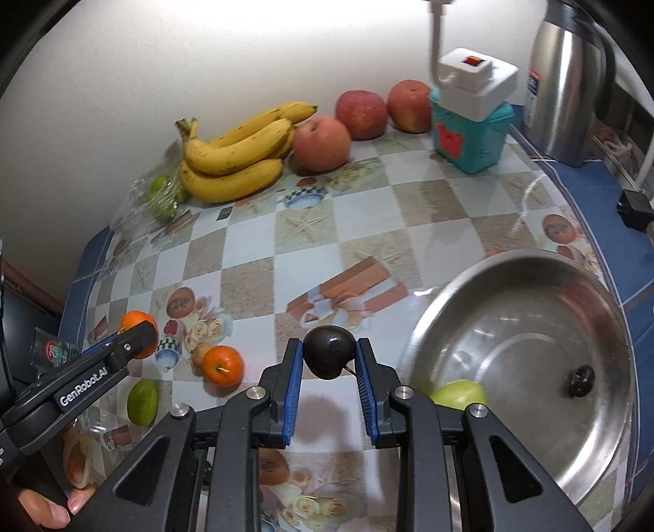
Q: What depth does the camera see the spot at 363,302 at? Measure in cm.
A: 21.0 cm
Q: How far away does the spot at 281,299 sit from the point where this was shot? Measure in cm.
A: 23.1 cm
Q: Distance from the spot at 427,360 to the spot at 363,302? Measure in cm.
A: 7.4 cm
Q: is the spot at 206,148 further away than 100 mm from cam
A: yes
